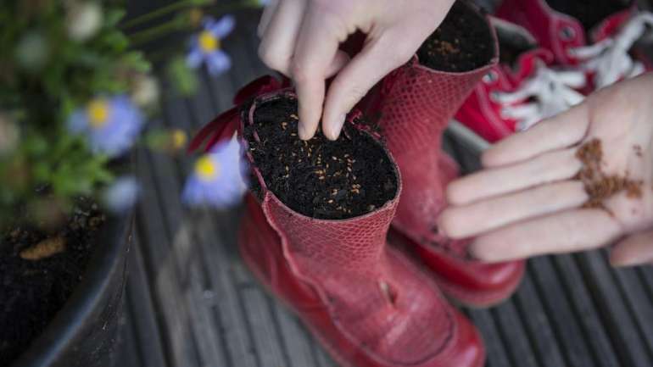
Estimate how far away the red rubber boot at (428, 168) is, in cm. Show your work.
Endpoints: (453, 5), (487, 306)
Actual size ≈ 15.0 cm
Size in the image = √((487 − 453)² + (306 − 5)²) = 303 px
Focal length ≈ 1260 px
Depth = focal length × actual size / size in the image = 1260 × 15.0 / 303 = 62.4 cm
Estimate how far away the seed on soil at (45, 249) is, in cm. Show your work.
Endpoints: (20, 257), (65, 239)
Actual size ≈ 2.1 cm
Size in the image = √((65 − 20)² + (257 − 239)²) = 48 px
Depth = focal length × actual size / size in the image = 1260 × 2.1 / 48 = 55.1 cm
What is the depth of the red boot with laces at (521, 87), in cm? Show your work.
Endpoints: (525, 28), (485, 140)
Actual size ≈ 6.6 cm
Size in the image = √((525 − 485)² + (140 − 28)²) = 119 px
Depth = focal length × actual size / size in the image = 1260 × 6.6 / 119 = 69.9 cm
